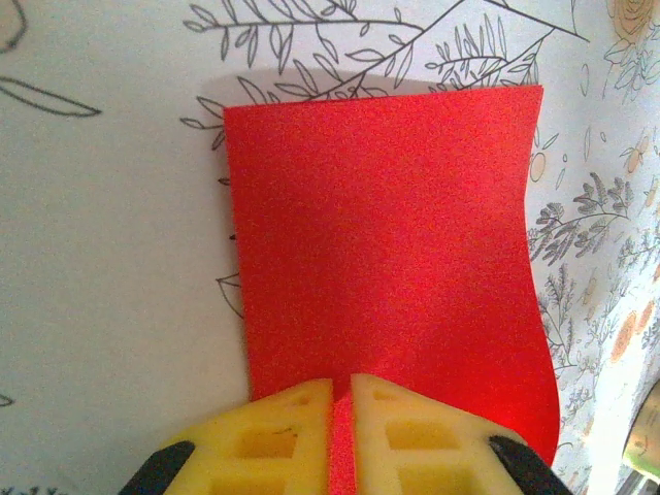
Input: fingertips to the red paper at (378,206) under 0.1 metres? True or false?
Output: true
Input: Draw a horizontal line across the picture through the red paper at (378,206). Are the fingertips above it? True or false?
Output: false
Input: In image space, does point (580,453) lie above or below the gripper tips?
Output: below
